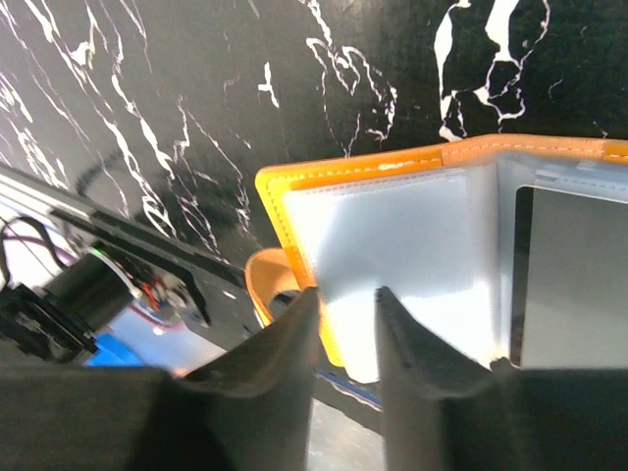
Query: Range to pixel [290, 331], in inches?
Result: 4.0
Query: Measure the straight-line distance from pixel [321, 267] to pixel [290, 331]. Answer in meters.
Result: 0.043
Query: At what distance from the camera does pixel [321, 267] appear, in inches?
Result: 5.5
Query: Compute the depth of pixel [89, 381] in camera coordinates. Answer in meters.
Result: 0.035
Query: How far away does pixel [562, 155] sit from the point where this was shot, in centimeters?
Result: 10.2
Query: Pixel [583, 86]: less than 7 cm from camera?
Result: no
